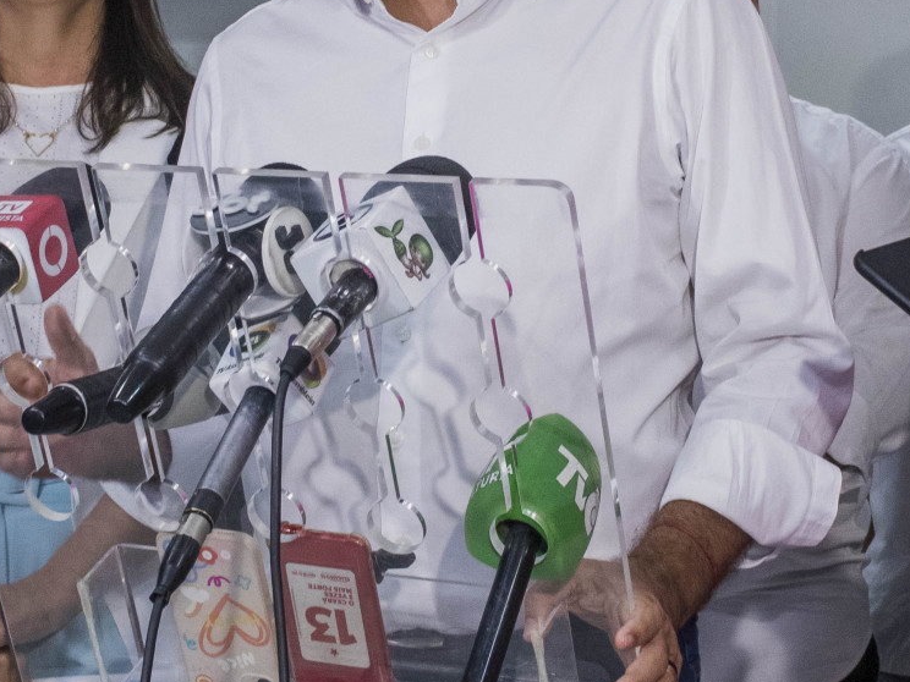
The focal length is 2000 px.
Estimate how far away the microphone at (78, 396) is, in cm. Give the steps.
Opposite edges: (21, 414), (117, 383)
Real size parallel to the image plane ≈ 5.2 cm
Size in the image = √((117 - 21)² + (414 - 383)²) = 101 px
Distance = focal length · real size / size in the image = 2000 · 5.2 / 101 = 103.0 cm
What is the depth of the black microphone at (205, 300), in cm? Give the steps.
Opposite edges: (294, 179), (158, 419)
Real size parallel to the image plane ≈ 15.2 cm
Size in the image = √((294 - 158)² + (419 - 179)²) = 276 px
Distance = focal length · real size / size in the image = 2000 · 15.2 / 276 = 110.1 cm
